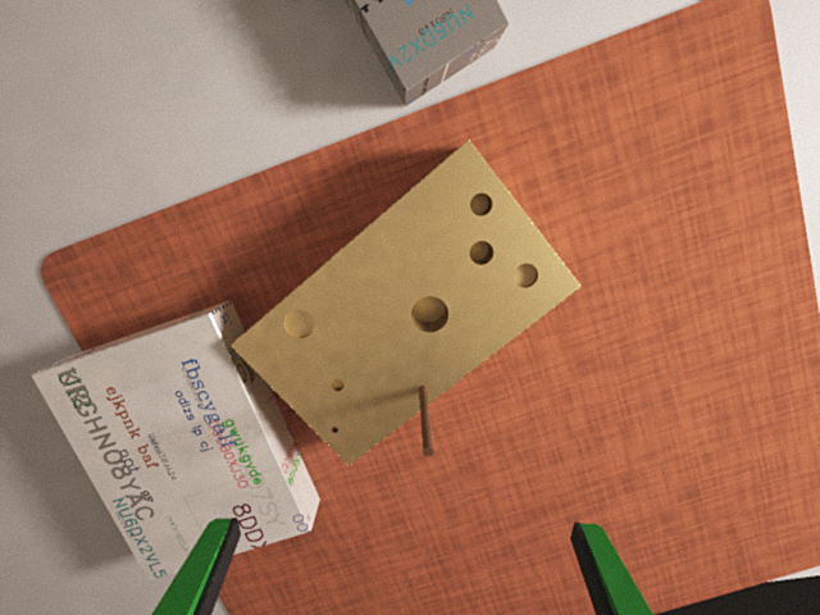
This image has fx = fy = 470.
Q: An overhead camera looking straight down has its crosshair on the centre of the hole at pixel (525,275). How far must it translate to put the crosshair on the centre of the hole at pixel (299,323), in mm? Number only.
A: 131
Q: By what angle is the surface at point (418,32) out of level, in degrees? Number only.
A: 0
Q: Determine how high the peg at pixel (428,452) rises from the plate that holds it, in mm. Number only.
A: 70
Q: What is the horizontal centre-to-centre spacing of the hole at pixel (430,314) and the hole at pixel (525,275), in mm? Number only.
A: 58
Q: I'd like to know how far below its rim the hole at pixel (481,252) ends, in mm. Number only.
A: 18
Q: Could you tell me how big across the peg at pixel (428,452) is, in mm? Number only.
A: 5
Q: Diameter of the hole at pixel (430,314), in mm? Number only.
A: 21
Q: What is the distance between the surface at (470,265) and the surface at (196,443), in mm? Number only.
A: 203
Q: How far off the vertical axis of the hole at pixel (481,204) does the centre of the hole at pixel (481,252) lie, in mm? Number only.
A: 26
